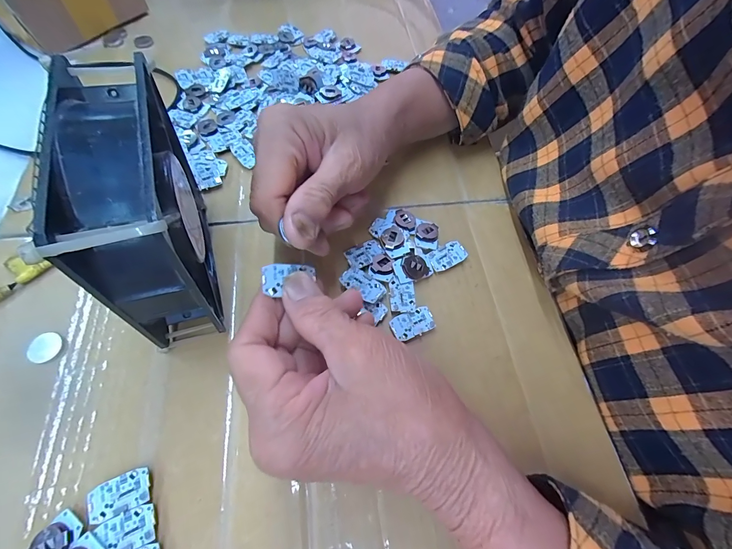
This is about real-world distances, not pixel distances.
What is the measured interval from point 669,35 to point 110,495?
376mm

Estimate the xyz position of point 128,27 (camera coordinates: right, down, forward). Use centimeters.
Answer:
(-27.0, -28.1, 38.0)

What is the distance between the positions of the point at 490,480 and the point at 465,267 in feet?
0.51

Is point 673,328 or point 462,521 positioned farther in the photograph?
point 673,328

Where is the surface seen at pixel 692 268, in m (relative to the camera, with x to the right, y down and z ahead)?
(0.161, -0.003, 0.165)

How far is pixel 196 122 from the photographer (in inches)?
12.20

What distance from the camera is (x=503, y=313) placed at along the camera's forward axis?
0.24 m

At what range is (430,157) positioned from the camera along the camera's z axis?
1.016ft

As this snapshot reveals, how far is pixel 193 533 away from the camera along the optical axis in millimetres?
175

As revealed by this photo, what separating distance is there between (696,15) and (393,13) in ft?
1.38

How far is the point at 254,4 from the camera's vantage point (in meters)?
0.44

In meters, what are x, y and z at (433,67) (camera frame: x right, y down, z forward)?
(0.053, -0.162, 0.261)

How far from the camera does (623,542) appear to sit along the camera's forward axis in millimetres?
133

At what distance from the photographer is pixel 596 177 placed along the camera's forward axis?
215mm

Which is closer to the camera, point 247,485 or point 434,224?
point 247,485

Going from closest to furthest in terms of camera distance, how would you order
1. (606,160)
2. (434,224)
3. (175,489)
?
1. (175,489)
2. (606,160)
3. (434,224)

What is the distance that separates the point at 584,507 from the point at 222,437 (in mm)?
186

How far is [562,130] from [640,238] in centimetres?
11.0

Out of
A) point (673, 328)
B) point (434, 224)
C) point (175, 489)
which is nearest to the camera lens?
point (673, 328)

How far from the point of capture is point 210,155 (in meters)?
0.29

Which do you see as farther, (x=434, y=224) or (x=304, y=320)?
(x=434, y=224)

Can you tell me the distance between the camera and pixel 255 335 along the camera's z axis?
0.16 m

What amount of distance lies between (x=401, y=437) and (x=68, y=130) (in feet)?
0.60
